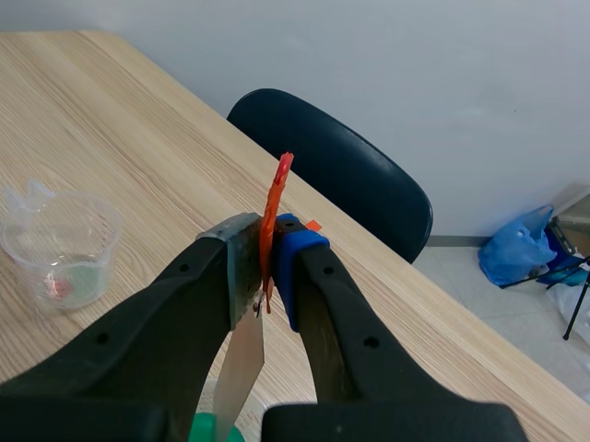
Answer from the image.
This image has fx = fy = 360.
Query: depth check: the point at <461, 237> vs the point at <407, 104>, which is farther
Use a full sentence.
Result: Between the point at <461, 237> and the point at <407, 104>, the object deeper in the scene is the point at <461, 237>.
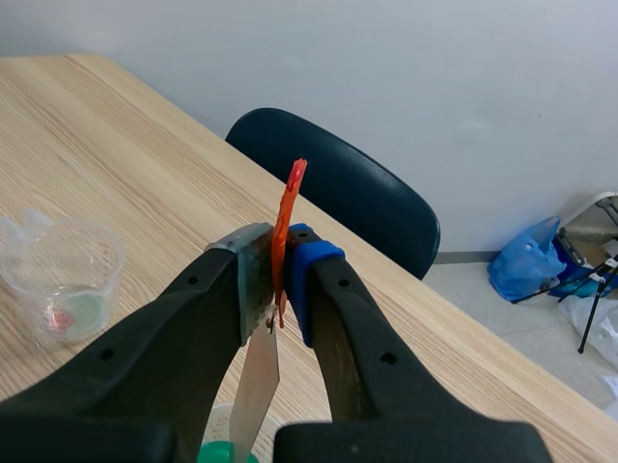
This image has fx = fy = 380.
Query: depth check: the point at <402, 331> vs the dark chair at <337, 189>, which is farther
Use a full sentence.
Result: Between the point at <402, 331> and the dark chair at <337, 189>, the object deeper in the scene is the dark chair at <337, 189>.
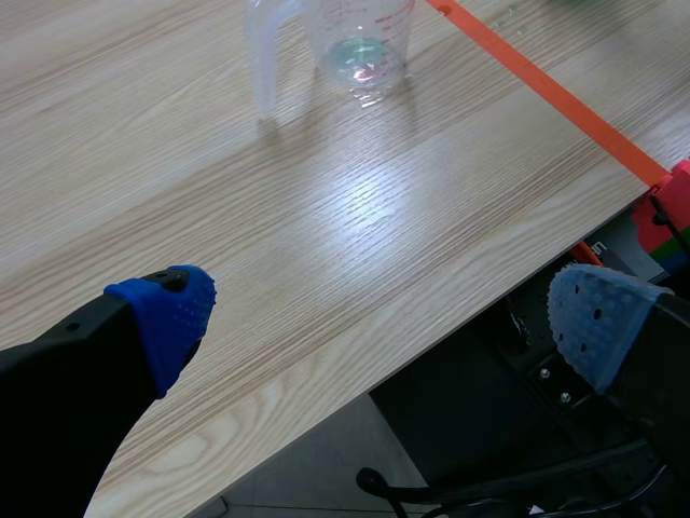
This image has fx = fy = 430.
Query: depth check: the point at <650, 52> vs the point at <611, 181>, which is farther
Use a full sentence.
Result: Between the point at <650, 52> and the point at <611, 181>, the object deeper in the scene is the point at <650, 52>.
